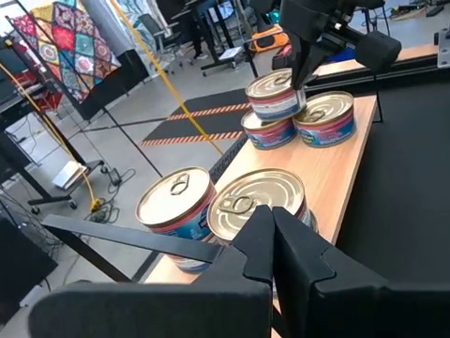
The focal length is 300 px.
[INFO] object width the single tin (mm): 84
